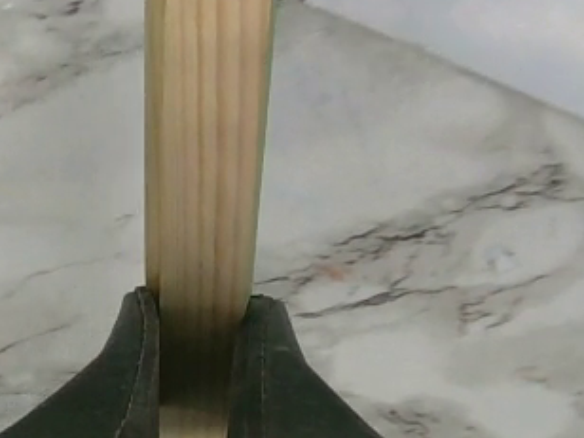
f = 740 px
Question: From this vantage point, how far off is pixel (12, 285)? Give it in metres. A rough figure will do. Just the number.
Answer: 0.21

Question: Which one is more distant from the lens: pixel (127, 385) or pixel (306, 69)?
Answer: pixel (306, 69)

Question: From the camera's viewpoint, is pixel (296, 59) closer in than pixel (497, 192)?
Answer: yep

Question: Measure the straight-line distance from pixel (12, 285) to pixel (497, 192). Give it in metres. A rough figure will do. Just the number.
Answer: 0.14

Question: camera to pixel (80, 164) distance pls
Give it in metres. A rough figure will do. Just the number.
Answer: 0.19

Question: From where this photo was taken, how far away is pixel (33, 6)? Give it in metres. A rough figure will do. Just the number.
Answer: 0.17

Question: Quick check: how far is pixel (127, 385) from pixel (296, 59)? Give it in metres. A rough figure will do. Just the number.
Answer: 0.11

